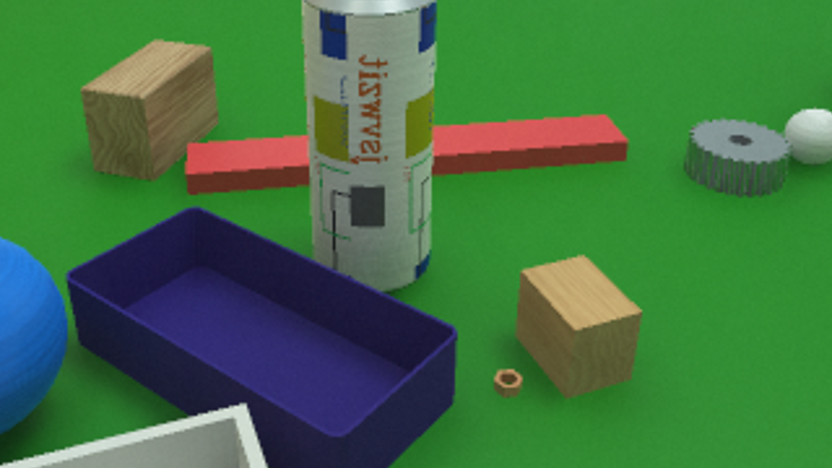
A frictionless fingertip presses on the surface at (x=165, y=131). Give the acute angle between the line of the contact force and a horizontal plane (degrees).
about 0°
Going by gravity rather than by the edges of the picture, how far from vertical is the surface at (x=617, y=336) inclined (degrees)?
about 0°
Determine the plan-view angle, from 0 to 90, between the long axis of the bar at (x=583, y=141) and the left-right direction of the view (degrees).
about 11°
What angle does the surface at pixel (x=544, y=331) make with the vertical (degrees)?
about 0°
